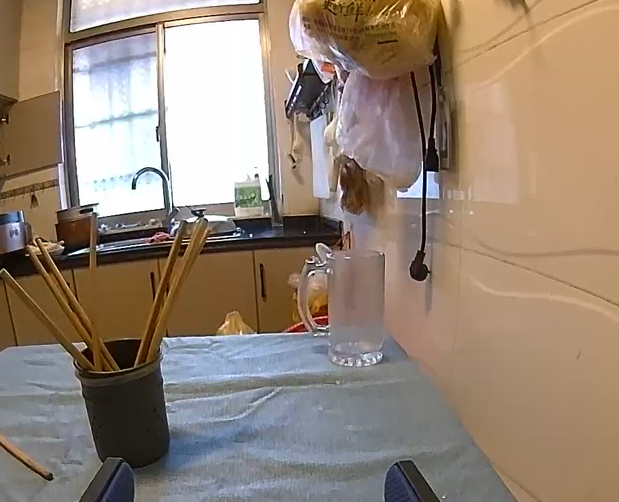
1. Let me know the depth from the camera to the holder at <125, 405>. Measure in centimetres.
30.6 cm or so.
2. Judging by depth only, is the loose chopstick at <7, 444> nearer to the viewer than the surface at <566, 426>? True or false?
true
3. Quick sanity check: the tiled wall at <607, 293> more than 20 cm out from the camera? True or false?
true
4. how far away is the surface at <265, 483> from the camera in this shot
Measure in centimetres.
Somewhere near 30.3 cm.
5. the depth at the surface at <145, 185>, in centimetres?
I'd estimate 214.3 cm.
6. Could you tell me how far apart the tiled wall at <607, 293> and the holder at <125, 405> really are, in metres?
My estimate is 0.458 m.
